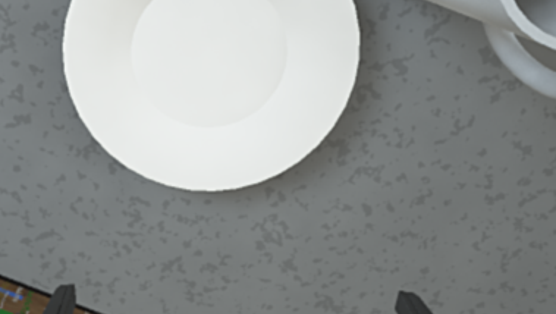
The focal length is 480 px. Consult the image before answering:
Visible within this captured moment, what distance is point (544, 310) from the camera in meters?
0.384

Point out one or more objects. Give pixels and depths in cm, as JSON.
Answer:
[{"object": "plate", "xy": [211, 46], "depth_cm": 25.1}]

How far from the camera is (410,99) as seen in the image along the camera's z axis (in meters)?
0.290

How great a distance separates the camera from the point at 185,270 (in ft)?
1.061

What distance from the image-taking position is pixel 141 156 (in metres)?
0.261

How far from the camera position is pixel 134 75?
9.87 inches

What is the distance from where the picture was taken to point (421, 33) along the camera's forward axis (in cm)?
27.3
